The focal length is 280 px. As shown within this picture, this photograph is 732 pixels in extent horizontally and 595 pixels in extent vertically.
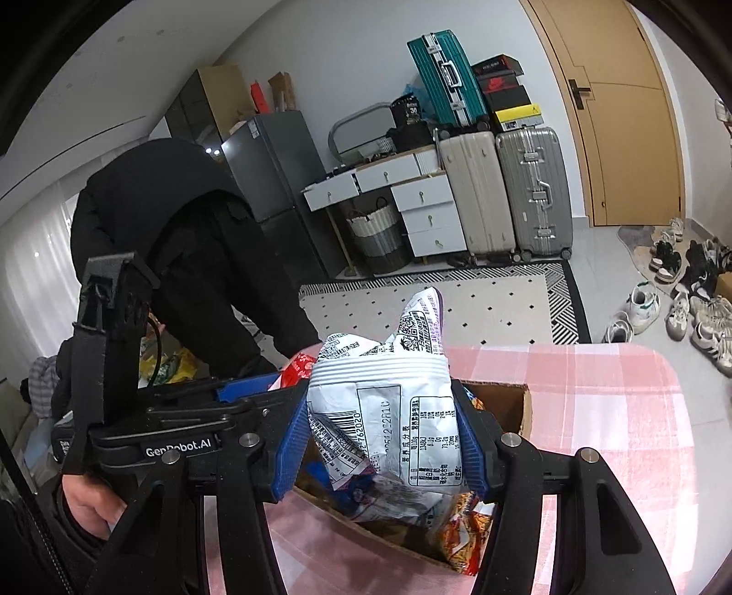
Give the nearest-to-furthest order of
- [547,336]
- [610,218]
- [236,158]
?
[547,336]
[610,218]
[236,158]

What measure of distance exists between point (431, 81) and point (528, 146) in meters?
0.792

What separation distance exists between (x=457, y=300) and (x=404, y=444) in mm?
1741

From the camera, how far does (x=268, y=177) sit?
6.959ft

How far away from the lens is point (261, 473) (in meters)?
0.065

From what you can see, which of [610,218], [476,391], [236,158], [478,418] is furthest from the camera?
[236,158]

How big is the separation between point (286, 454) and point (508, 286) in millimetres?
1830

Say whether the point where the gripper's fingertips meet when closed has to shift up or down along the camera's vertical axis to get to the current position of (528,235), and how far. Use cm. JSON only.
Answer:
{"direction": "up", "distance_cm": 59.1}

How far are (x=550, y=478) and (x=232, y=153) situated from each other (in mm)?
2887

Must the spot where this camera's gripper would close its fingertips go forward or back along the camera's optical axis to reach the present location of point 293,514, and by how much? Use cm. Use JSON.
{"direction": "forward", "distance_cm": 18.0}

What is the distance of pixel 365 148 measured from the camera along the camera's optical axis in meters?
2.106

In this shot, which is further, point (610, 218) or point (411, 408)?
point (610, 218)

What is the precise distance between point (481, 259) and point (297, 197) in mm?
1625

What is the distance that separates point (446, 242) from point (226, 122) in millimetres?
2364

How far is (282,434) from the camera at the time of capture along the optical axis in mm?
79

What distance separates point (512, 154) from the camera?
144.5 centimetres

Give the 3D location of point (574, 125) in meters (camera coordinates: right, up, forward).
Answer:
(1.535, 1.481, 1.403)

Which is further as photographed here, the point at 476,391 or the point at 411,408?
the point at 476,391

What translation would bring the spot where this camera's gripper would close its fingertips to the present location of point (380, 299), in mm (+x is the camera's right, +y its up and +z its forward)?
(20, 151, 1958)

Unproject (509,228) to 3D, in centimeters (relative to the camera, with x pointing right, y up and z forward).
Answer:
(92.6, 61.0, 175.5)

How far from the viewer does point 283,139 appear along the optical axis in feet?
6.661

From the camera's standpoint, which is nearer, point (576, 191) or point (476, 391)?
point (476, 391)

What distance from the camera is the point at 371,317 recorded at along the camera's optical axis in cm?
193.7

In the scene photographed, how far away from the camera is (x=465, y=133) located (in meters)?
1.560

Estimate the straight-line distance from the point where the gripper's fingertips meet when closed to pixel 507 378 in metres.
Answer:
0.344

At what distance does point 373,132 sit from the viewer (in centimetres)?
203.0

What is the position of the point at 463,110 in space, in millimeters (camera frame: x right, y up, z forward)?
(575, 1371, 1458)
